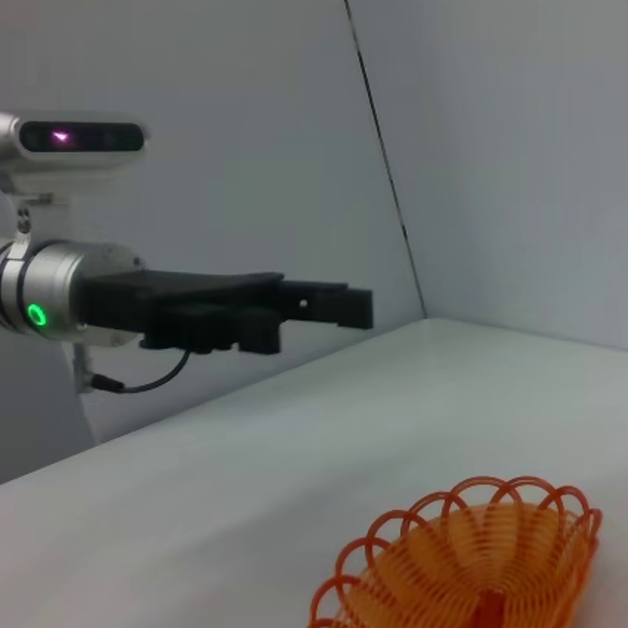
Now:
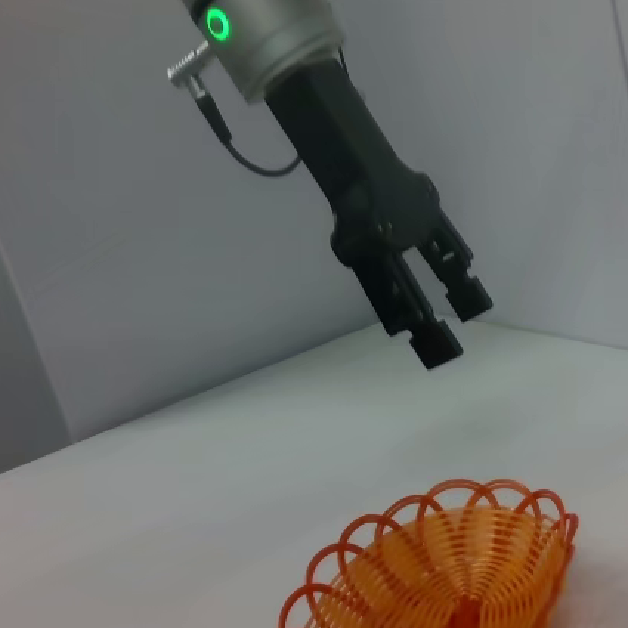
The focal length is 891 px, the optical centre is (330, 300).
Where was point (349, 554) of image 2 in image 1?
[376, 548]
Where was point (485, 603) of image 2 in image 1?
[509, 597]
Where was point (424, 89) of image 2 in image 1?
[444, 98]
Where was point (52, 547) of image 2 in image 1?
[80, 544]
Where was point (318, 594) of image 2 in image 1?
[347, 586]
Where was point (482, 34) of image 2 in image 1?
[502, 45]
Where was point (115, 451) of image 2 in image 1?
[140, 452]
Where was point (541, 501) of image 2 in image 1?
[564, 498]
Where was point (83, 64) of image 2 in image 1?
[110, 74]
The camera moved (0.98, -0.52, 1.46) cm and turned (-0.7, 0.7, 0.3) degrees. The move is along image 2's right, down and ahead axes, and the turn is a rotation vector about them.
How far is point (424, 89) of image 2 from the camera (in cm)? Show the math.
Same point in image 1: (444, 98)
Lens distortion: small
With the camera's turn undone = (444, 98) rotated by (0.7, -0.7, -0.3) degrees = (432, 86)
Disparity in x = 432 - 424 = 8 px, too small to triangulate
Depth by eye ~ 88.4 cm
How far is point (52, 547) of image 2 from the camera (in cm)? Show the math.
Same point in image 1: (80, 544)
Lens distortion: small
With the camera's turn undone = (80, 544) rotated by (0.7, -0.7, -0.3) degrees = (70, 534)
Disparity in x = 70 - 52 = 18 px
Pixels from centre = 70 - 330 = -260 px
Depth = (focal length * move right - pixels from centre * move ahead) / disparity = (891 * 0.98 - (-260) * 1.46) / 18 = (873.18 - (-379.6)) / 18 = 1252.78 / 18 = 69.6 cm
